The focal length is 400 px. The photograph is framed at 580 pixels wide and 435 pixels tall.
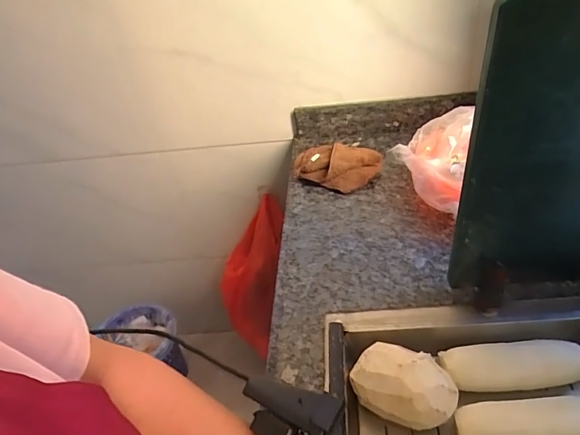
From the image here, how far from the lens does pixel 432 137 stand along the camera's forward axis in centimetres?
74.3

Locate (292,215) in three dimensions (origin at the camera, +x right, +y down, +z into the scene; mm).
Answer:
(6, -3, 783)

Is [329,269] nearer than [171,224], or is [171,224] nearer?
[329,269]

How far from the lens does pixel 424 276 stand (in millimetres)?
620

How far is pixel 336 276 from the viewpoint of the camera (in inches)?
25.65

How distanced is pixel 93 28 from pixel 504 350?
1042mm

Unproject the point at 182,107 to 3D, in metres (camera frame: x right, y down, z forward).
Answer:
(-0.252, -0.261, 0.985)

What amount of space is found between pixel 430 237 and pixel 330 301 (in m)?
0.21

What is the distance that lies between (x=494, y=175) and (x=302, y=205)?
42.6cm

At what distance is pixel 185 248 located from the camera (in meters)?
1.30

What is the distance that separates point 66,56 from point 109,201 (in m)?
0.39

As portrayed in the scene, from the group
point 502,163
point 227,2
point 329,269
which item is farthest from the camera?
point 227,2

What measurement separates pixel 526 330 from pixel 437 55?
73.1 cm

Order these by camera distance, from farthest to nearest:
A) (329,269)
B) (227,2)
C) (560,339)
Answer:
(227,2) > (329,269) > (560,339)

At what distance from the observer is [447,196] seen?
0.65m

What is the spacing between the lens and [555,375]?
0.48 metres

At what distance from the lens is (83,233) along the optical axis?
125.1 cm

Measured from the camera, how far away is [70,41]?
99.2 centimetres

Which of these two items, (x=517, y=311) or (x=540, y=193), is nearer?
(x=540, y=193)

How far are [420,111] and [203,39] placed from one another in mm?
504

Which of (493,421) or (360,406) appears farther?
(360,406)

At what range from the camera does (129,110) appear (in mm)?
1026

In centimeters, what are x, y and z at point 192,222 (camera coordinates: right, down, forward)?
(-29.1, 1.4, 125.2)
